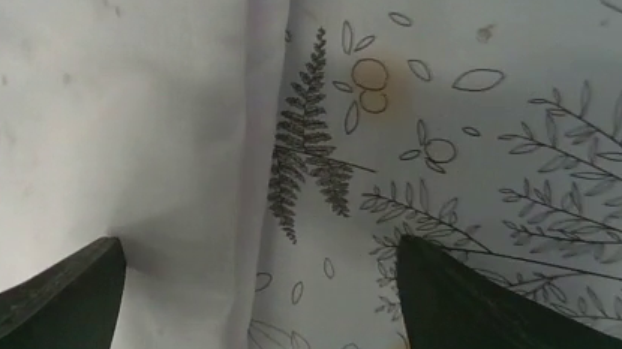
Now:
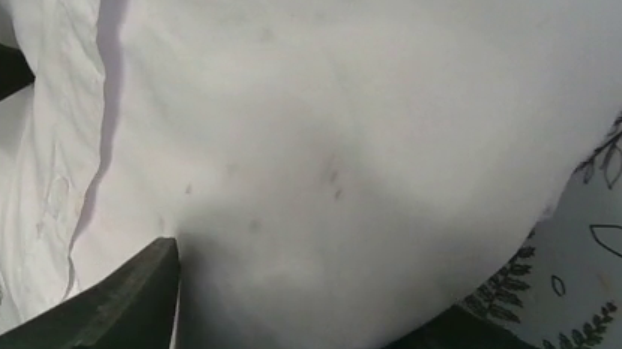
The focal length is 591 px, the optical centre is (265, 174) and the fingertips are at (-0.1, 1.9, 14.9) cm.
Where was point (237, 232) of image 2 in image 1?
[57, 92]
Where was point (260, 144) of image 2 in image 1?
[40, 9]
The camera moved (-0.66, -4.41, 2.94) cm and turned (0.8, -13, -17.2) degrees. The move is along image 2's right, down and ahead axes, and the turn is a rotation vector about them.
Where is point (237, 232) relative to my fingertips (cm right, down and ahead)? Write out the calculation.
Same point in image 1: (57, 92)
Lens distortion: small
Corrected for the turn = (57, 92) rotated by (-0.8, 13, 17.2) degrees = (227, 68)
Disparity in y = 68 − 232 = -164 px
Pixels from centre = 68 − 174 = -106 px
Depth = (focal length × move down − pixels from centre × move ahead) / disparity = (591 × (-4.41) − (-106) × 2.94) / (-164) = (-2606.31 − (-311.64)) / (-164) = -2294.67 / (-164) = 14.0 cm
Right of the camera = (x − centre x) × depth / focal length = (237 − 265) × 14.0 / 591 = -0.7 cm
Down from the camera = (y − centre y) × depth / focal length = (232 − 174) × 14.0 / 591 = 1.4 cm
Offset = (right, down, depth) − fingertips = (-0.7, 1.4, 14.0) − (-0.1, 1.9, 14.9) = (-0.6, -0.5, -0.9) cm
Between the fingers? maybe
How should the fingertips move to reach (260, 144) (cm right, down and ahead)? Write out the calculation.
Same point in image 1: (40, 9)
Lens distortion: small
Corrected for the turn = (40, 9) rotated by (-0.8, 13, 17.2) degrees = (236, -11)
Disparity in y = -11 − 144 = -155 px
Pixels from centre = -11 − 174 = -185 px
Depth = (focal length × move down − pixels from centre × move ahead) / disparity = (591 × (-4.41) − (-185) × 2.94) / (-155) = (-2606.31 − (-543.9)) / (-155) = -2062.41 / (-155) = 13.3 cm
Right of the camera = (x − centre x) × depth / focal length = (260 − 265) × 13.3 / 591 = -0.1 cm
Down from the camera = (y − centre y) × depth / focal length = (144 − 174) × 13.3 / 591 = -0.7 cm
Offset = (right, down, depth) − fingertips = (-0.1, -0.7, 13.3) − (-0.1, 1.9, 14.9) = (0.0, -2.6, -1.6) cm
Between the fingers? no
